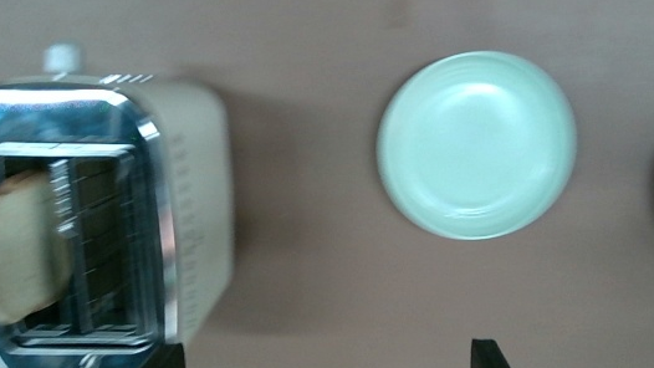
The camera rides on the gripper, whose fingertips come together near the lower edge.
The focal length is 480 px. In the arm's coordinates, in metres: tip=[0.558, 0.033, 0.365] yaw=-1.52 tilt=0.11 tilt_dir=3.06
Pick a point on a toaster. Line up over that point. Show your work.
Toaster: pixel (129, 148)
Spot straight below the gripper: (357, 158)
Offset right in the image ≈ -0.158 m
Offset up in the image ≈ 0.042 m
Image right, in the arm's axes = (cos(yaw), sin(yaw)) = (cos(-1.52), sin(-1.52)) = (0.051, -0.999)
Image up, in the arm's axes = (-sin(yaw), cos(yaw)) = (0.999, 0.051)
Move = offset right * image right + offset up * image up = -0.158 * (0.051, -0.999) + 0.042 * (0.999, 0.051) = (0.034, 0.160) m
Target = tip + move = (0.558, 0.033) + (0.034, 0.160) = (0.592, 0.193) m
Distance to move = sqrt(0.034^2 + 0.160^2) = 0.164 m
Lined up to begin with (within 0.02 m)? 0.164 >= 0.02, so no
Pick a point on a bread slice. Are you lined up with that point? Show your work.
Bread slice: pixel (14, 254)
Spot straight below the gripper: (357, 158)
Offset right in the image ≈ -0.238 m
Offset up in the image ≈ -0.028 m
Image right, in the arm's axes = (cos(yaw), sin(yaw)) = (cos(-1.52), sin(-1.52)) = (0.051, -0.999)
Image up, in the arm's axes = (-sin(yaw), cos(yaw)) = (0.999, 0.051)
Move = offset right * image right + offset up * image up = -0.238 * (0.051, -0.999) + (-0.028) * (0.999, 0.051) = (-0.040, 0.236) m
Target = tip + move = (0.558, 0.033) + (-0.040, 0.236) = (0.518, 0.269) m
Distance to move = sqrt((-0.040)^2 + 0.236^2) = 0.239 m
Lined up (within 0.02 m)? 0.239 >= 0.02, so no
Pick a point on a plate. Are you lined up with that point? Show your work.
Plate: pixel (478, 132)
Spot straight below the gripper: (357, 158)
Offset right in the image ≈ 0.130 m
Offset up in the image ≈ 0.027 m
Image right, in the arm's axes = (cos(yaw), sin(yaw)) = (cos(-1.52), sin(-1.52)) = (0.051, -0.999)
Image up, in the arm's axes = (-sin(yaw), cos(yaw)) = (0.999, 0.051)
Move = offset right * image right + offset up * image up = 0.130 * (0.051, -0.999) + 0.027 * (0.999, 0.051) = (0.034, -0.128) m
Target = tip + move = (0.558, 0.033) + (0.034, -0.128) = (0.592, -0.095) m
Distance to move = sqrt(0.034^2 + (-0.128)^2) = 0.132 m
Lined up (within 0.02 m)? 0.132 >= 0.02, so no
